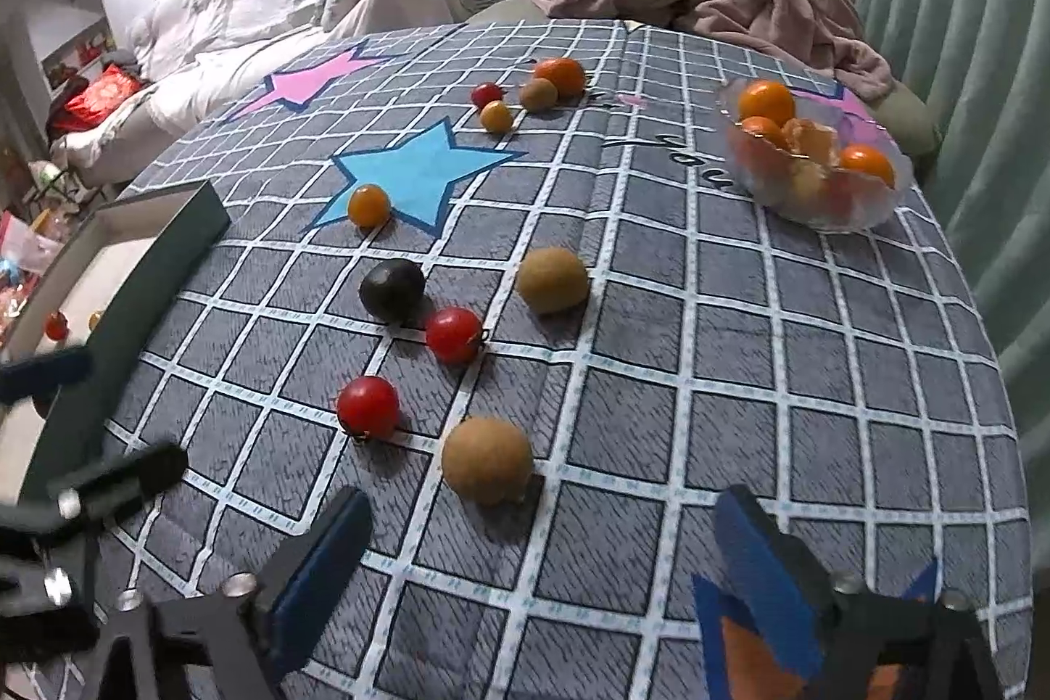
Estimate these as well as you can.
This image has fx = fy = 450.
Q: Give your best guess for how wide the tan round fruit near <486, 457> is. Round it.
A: About 0.03 m.
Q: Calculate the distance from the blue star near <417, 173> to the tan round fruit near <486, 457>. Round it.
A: Around 0.19 m, point to point.
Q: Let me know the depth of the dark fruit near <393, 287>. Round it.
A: Somewhere near 0.16 m.
